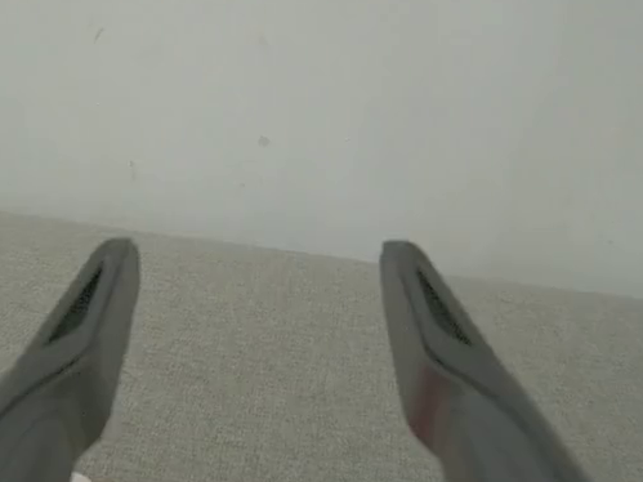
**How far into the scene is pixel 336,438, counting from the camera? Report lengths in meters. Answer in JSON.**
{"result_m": 0.337}

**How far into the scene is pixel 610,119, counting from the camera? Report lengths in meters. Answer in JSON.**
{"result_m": 0.562}

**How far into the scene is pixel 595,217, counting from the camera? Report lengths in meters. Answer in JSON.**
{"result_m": 0.593}

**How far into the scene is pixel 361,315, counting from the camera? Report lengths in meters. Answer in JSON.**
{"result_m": 0.465}

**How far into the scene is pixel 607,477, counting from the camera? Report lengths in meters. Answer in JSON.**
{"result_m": 0.337}

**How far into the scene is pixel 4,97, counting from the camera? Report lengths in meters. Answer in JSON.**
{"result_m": 0.564}

